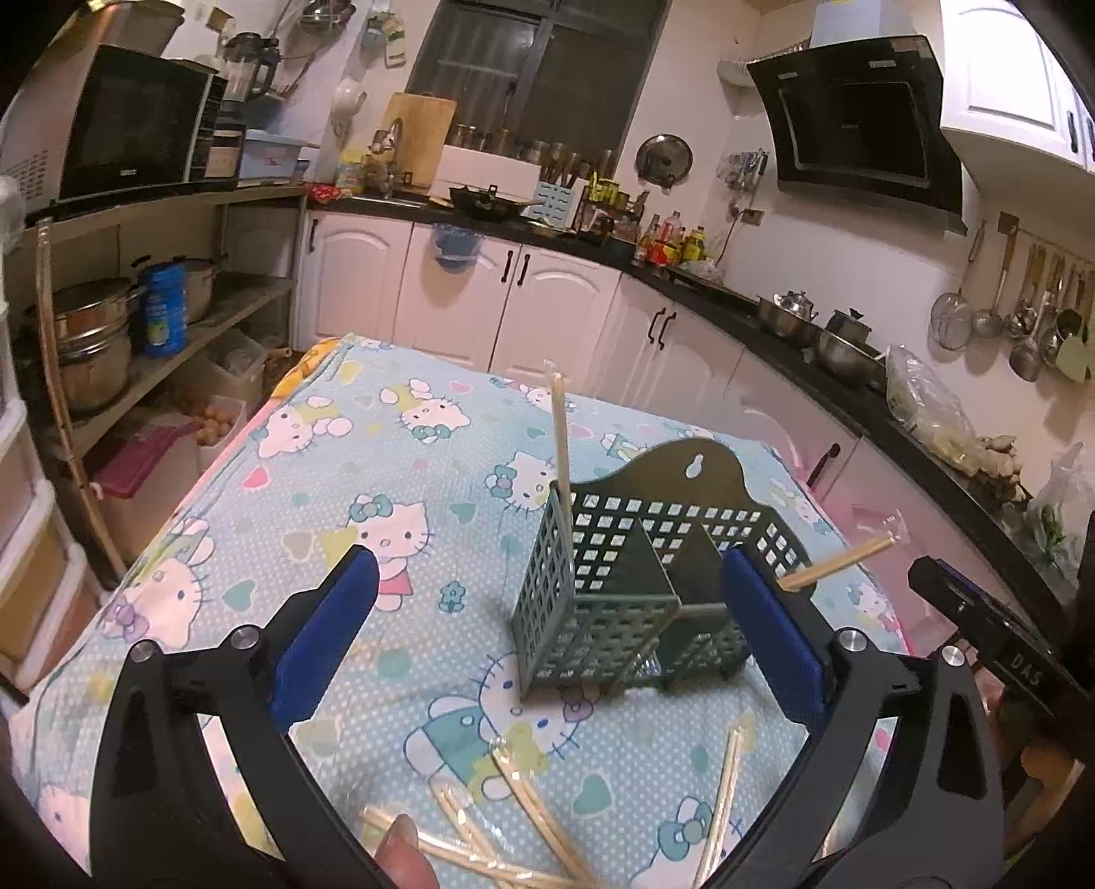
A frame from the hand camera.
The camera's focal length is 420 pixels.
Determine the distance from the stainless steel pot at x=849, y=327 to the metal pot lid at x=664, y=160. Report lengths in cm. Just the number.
135.4
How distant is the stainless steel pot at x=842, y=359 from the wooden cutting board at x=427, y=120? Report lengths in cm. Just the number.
189.1
